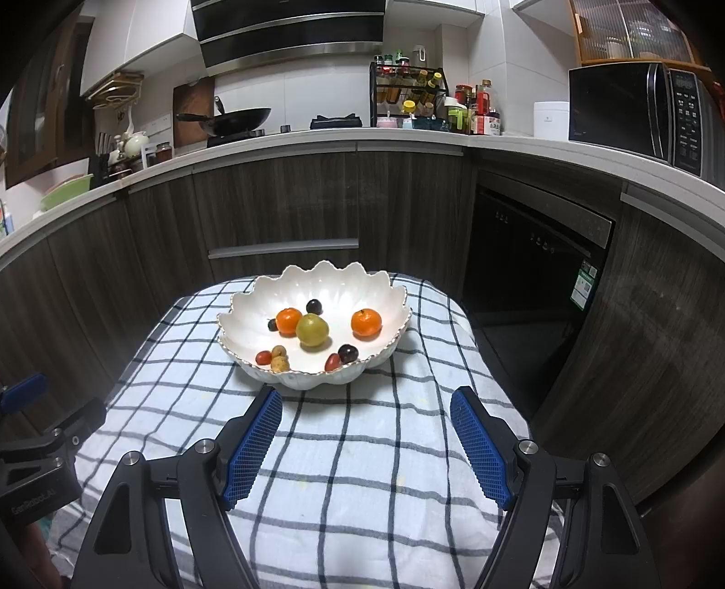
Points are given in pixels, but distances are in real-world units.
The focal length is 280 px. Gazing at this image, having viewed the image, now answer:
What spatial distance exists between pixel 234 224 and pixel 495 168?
874mm

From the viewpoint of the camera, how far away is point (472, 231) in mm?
911

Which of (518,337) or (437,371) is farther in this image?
(518,337)

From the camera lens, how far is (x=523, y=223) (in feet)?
1.941

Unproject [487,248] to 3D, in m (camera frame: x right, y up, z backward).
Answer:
(0.391, 0.149, -0.814)

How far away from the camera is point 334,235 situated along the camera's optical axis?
96.2 centimetres

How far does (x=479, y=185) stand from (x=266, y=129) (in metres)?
1.071

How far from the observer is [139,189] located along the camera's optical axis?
0.790m

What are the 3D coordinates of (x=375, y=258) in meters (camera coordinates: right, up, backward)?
(0.047, 0.130, -1.016)

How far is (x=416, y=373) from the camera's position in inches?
14.02

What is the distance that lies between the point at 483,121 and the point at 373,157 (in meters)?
0.428

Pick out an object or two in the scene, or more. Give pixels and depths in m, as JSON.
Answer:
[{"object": "scalloped white bowl", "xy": [317, 290], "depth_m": 0.505}, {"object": "checked cloth", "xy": [344, 454], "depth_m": 0.258}]

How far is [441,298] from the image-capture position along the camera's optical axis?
518mm

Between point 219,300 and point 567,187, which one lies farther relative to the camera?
point 219,300

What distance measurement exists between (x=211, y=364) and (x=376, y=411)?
0.258 meters

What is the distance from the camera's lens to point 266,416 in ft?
0.295

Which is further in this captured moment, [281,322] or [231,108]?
[231,108]

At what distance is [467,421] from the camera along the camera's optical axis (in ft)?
0.301
